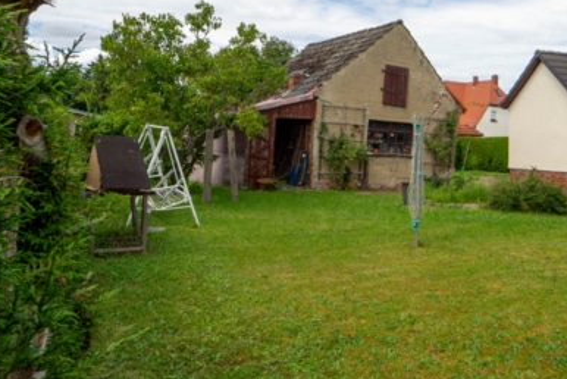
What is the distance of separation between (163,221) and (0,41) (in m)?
9.15

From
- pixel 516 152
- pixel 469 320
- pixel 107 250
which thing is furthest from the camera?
pixel 516 152

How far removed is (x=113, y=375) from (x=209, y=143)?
9154 mm

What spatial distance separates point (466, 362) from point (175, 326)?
2239mm

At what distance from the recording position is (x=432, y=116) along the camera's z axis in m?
18.3

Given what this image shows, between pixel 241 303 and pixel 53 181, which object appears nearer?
pixel 53 181

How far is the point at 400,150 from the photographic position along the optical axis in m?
17.8

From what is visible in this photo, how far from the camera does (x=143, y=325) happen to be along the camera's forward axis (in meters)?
5.10

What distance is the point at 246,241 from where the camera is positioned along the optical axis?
8764mm

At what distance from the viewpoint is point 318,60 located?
19218mm

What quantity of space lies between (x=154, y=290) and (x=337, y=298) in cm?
171

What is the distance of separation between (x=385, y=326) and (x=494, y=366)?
108 cm

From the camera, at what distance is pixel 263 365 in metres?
4.23

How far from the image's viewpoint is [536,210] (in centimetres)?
1104

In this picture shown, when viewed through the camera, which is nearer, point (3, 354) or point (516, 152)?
point (3, 354)

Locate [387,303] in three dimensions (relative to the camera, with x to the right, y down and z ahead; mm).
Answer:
(936, 998, 5429)

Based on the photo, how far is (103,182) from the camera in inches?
296

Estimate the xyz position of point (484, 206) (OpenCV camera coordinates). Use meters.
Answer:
(4.22, 0.38, 12.32)

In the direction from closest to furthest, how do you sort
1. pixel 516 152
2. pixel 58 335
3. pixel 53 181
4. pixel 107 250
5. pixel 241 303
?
pixel 58 335 → pixel 53 181 → pixel 241 303 → pixel 107 250 → pixel 516 152

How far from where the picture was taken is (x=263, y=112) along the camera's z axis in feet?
60.9

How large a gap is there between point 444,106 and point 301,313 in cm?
1455

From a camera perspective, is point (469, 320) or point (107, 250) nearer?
point (469, 320)

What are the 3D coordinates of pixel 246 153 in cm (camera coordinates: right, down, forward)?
(-95, -109, 1826)
